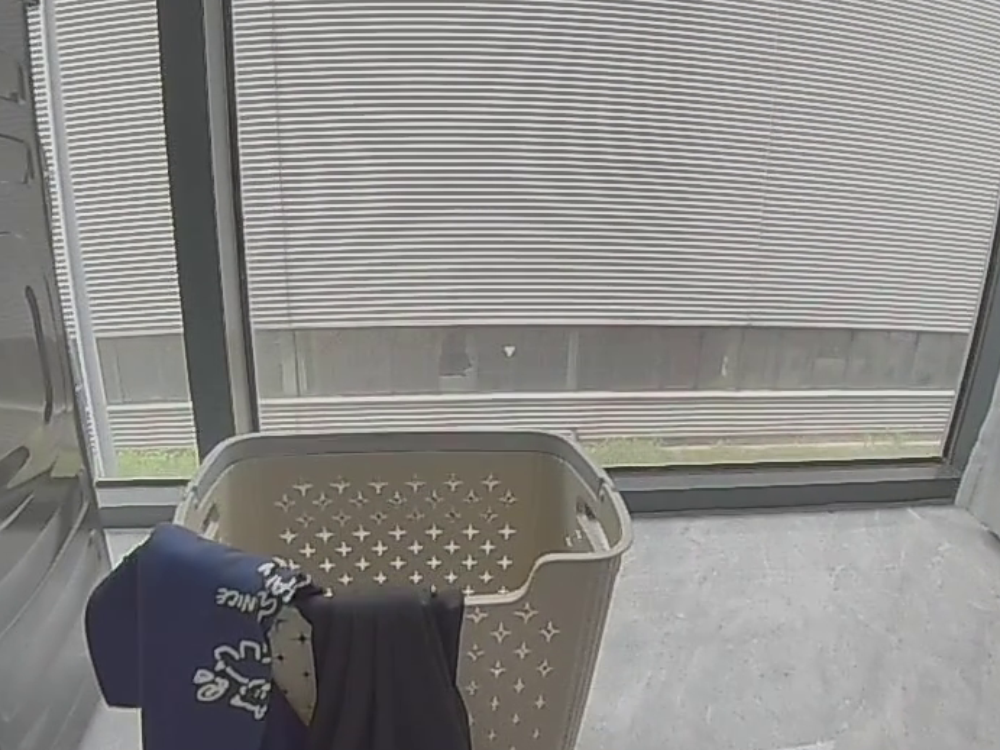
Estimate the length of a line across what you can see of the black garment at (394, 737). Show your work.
True span ~ 13.1 cm
Edges: (306, 742), (468, 733)
Span in pixels = sqrt((468 - 306)**2 + (742 - 733)**2) = 162 px
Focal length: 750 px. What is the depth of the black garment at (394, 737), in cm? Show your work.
Depth = focal length * true span / span in pixels = 750 * 13.1 / 162 = 60.6 cm
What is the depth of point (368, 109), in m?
1.102
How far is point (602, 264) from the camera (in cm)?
122.3
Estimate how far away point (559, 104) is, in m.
1.104
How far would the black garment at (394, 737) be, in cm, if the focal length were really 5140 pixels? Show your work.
Depth = focal length * true span / span in pixels = 5140 * 13.1 / 162 = 415.6 cm
